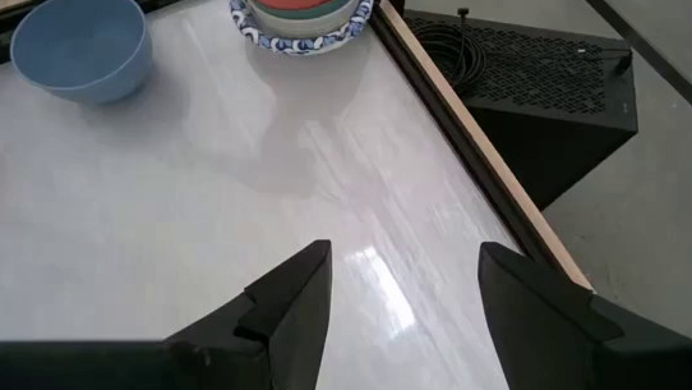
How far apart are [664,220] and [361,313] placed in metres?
1.36

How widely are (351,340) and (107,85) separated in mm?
386

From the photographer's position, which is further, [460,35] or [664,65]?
[664,65]

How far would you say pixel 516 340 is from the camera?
8.2cm

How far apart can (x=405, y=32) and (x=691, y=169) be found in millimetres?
1404

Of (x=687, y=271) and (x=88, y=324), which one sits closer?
(x=88, y=324)

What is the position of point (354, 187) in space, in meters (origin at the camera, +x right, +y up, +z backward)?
(0.010, 0.009, -0.486)

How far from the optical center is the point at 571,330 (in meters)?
0.06

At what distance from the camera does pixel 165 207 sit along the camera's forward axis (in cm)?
47.9

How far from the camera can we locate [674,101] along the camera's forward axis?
1478 mm

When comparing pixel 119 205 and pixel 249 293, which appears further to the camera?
pixel 119 205

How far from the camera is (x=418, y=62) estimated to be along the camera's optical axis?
532mm

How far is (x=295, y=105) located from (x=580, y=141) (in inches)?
26.33

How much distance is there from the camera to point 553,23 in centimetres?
161.4

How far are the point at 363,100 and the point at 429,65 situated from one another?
9.7cm

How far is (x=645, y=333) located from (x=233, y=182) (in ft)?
1.53

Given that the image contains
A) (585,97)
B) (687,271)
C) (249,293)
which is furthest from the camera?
(687,271)

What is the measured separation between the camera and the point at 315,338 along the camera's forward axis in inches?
3.44

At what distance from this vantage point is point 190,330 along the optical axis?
0.06m

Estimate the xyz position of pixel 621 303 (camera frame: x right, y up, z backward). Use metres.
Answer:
(0.838, -0.331, -1.214)

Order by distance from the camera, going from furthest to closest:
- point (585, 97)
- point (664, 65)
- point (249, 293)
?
point (664, 65), point (585, 97), point (249, 293)

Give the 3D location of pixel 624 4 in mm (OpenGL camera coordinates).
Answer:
(1174, 801, -1656)

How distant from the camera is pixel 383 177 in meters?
0.49
